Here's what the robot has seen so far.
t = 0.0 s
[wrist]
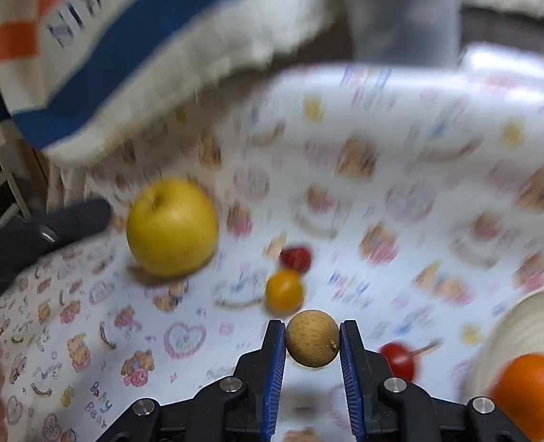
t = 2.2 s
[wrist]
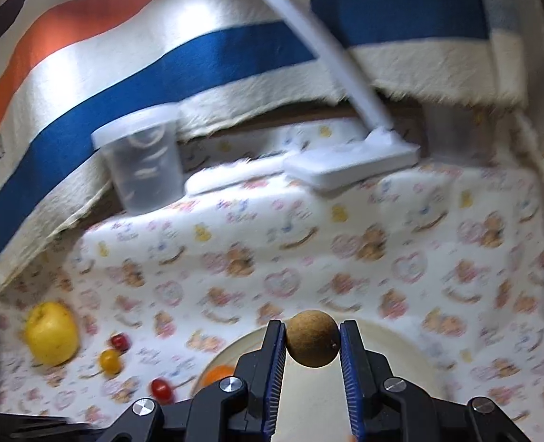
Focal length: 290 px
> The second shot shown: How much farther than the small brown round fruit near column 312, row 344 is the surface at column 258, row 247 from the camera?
about 17.5 centimetres
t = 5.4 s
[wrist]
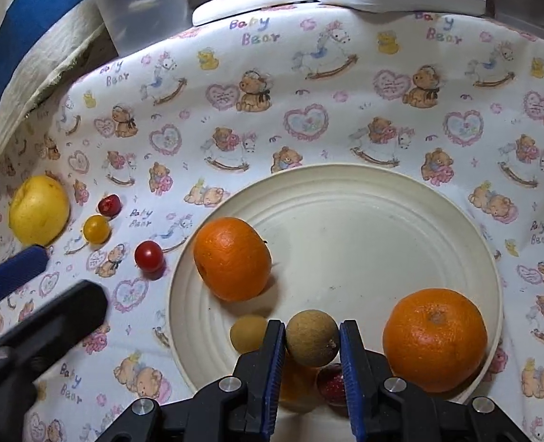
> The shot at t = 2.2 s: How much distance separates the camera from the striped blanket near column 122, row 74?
about 30.9 centimetres
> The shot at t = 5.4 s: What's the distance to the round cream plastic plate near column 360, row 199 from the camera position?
about 21.2 centimetres
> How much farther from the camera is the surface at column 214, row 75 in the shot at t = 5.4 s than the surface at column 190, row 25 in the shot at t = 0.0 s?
4.7 centimetres
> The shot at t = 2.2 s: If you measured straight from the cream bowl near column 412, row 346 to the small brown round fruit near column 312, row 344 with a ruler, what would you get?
about 14.5 centimetres
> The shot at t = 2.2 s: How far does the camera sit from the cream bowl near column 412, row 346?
about 20.0 centimetres
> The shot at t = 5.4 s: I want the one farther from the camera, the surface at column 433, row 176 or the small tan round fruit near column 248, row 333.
the surface at column 433, row 176
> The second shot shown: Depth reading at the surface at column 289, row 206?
about 26.5 centimetres
